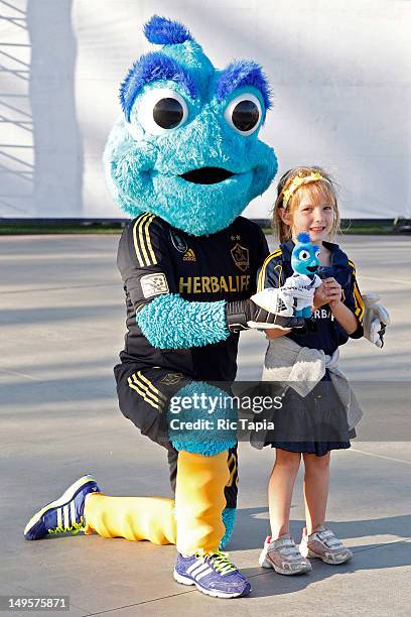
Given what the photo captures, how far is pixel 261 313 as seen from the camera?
11.9 feet

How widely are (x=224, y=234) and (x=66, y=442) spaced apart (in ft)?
5.92

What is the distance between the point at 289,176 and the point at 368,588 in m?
1.41

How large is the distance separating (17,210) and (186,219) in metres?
14.5

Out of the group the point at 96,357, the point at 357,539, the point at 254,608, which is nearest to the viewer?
the point at 254,608

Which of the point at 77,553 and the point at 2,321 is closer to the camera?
the point at 77,553

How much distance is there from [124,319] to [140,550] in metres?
5.00

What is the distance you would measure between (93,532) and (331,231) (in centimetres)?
141

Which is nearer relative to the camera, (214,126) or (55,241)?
(214,126)

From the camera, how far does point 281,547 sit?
152 inches

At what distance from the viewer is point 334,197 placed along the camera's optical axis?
4.01 m

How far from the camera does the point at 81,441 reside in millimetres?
5520

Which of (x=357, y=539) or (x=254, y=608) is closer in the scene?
(x=254, y=608)

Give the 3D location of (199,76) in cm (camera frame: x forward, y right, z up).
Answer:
(403, -2, 80)

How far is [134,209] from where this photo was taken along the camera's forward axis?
13.6ft

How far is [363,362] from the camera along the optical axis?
7516 mm

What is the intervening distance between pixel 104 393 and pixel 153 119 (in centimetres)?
284

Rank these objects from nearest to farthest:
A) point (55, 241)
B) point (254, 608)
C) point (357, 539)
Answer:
point (254, 608) → point (357, 539) → point (55, 241)

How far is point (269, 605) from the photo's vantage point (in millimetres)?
3598

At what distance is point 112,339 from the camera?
8.09m

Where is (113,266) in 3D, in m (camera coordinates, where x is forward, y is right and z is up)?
(12.37, -0.97, 0.44)

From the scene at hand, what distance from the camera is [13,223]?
19078 millimetres

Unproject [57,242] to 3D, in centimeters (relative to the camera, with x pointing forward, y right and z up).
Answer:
(1544, -195, 87)
